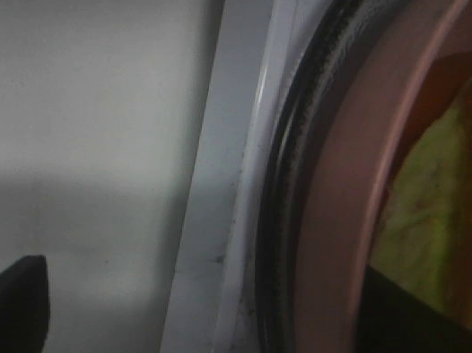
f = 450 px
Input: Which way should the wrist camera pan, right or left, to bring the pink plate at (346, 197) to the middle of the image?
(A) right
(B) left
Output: (A)
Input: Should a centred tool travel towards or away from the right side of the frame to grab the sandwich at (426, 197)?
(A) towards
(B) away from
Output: (A)
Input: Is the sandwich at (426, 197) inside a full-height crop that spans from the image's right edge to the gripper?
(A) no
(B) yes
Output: (B)
